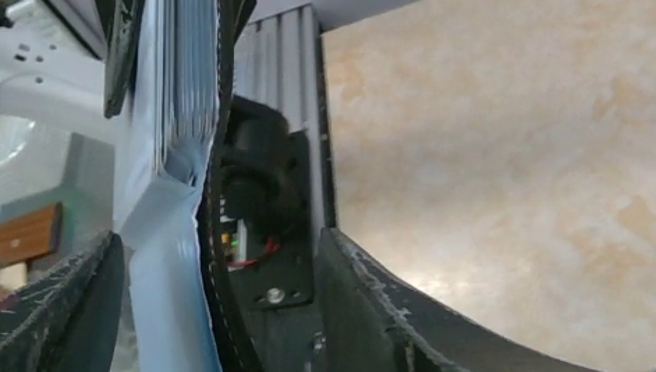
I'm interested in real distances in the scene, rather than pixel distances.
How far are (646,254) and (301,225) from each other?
0.29m

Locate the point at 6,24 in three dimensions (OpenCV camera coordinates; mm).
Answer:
(-248, -125, 429)

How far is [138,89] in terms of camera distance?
0.16m

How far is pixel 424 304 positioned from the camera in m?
0.10

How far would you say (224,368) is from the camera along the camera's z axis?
0.14m

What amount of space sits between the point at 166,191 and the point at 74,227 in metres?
0.63

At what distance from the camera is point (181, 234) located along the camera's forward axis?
0.472 feet

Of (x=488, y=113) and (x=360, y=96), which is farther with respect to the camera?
(x=360, y=96)

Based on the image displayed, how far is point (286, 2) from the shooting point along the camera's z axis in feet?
2.57

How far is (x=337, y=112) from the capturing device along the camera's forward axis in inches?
26.60

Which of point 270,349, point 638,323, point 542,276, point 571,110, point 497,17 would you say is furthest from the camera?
point 497,17

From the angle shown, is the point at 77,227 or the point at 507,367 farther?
the point at 77,227

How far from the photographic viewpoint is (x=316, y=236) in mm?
589

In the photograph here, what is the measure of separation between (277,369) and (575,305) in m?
0.24

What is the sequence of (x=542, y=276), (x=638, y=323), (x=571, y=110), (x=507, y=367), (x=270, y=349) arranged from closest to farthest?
1. (x=507, y=367)
2. (x=638, y=323)
3. (x=542, y=276)
4. (x=270, y=349)
5. (x=571, y=110)

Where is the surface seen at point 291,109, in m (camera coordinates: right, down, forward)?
(-0.044, -0.089, 0.700)

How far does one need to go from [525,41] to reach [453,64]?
7.3cm

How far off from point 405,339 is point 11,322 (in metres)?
0.06

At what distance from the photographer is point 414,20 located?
0.71 meters

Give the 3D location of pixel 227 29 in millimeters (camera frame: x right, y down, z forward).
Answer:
(-25, -39, 149)

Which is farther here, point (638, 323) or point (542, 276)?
point (542, 276)

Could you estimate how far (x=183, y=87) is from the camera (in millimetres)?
144

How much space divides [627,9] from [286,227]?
1.282 feet
